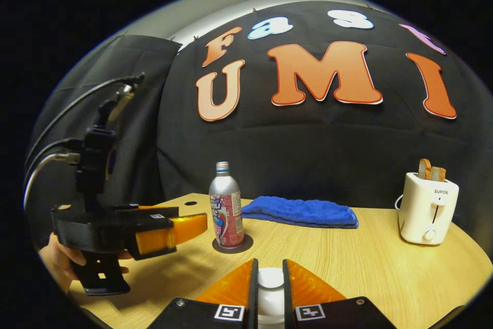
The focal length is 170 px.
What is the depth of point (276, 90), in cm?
50.4
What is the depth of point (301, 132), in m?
0.526
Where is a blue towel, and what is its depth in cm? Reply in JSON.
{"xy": [316, 214], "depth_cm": 47.1}
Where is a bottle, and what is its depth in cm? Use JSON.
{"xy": [223, 188], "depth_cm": 29.5}
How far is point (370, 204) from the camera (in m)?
0.513
